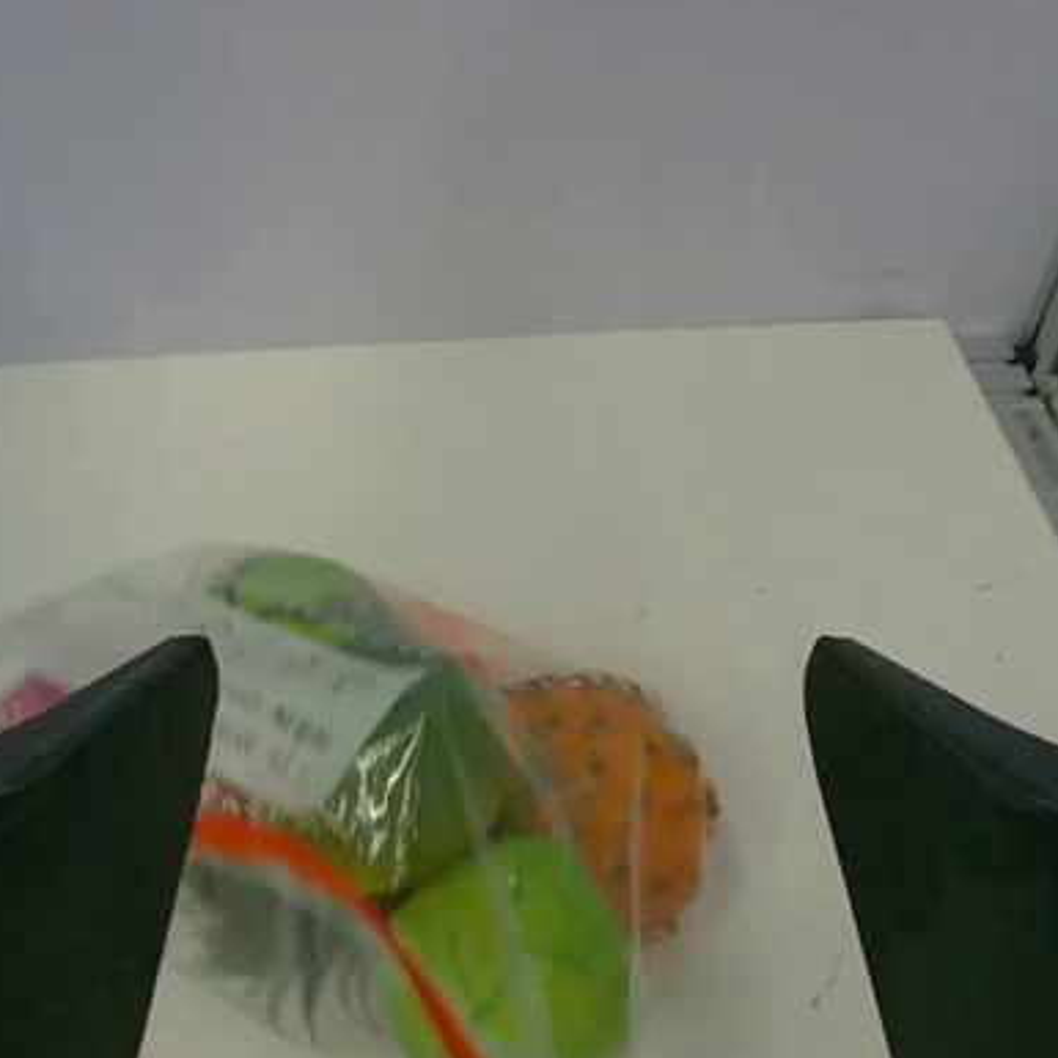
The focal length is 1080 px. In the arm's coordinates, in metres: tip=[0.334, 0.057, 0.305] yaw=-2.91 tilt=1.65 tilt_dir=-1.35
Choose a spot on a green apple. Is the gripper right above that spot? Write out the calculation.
Green apple: pixel (515, 946)
Going straight down, the gripper lands: below the picture
Gap right in the picture: about -0.006 m
Gap up in the picture: about 0.034 m
Picture right, in the arm's axes = (cos(yaw), sin(yaw)) = (cos(-2.91), sin(-2.91)) = (-0.973, -0.230)
Picture up, in the arm's axes = (-sin(yaw), cos(yaw)) = (0.230, -0.973)
Move = gap right * picture right + gap up * picture up = -0.006 * (-0.973, -0.230) + 0.034 * (0.230, -0.973) = (0.014, -0.032) m
Target = tip + move = (0.334, 0.057) + (0.014, -0.032) = (0.348, 0.025) m
Length of the move = sqrt(0.014^2 + (-0.032)^2) = 0.035 m
Lined up (within 0.02 m)? 0.035 >= 0.02, so no
